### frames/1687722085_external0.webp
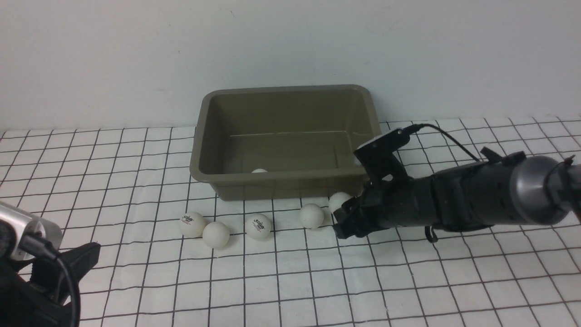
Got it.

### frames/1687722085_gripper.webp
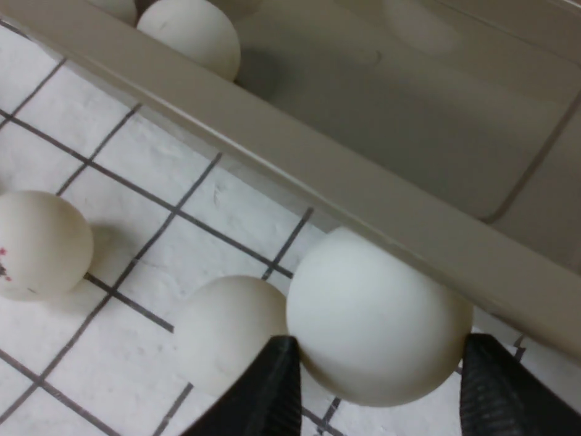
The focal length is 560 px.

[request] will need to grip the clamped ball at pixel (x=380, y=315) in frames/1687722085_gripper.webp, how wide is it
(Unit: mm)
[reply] 38 millimeters
